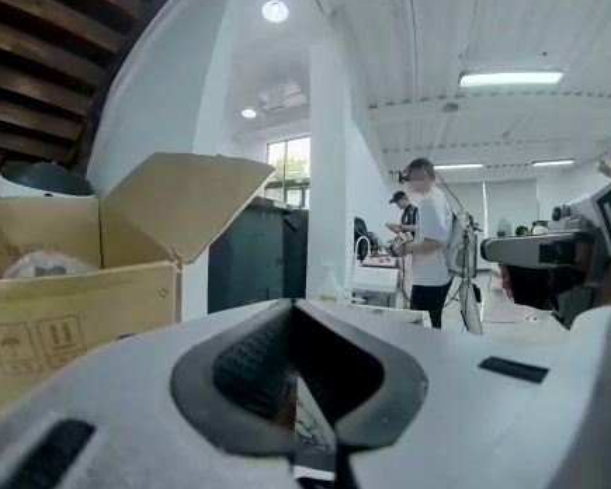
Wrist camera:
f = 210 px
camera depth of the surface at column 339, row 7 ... 1.027 m
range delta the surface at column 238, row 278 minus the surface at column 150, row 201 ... 0.482 m
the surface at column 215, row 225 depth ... 0.329 m
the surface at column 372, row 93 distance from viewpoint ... 2.255 m
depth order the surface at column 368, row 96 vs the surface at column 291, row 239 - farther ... the surface at column 368, row 96
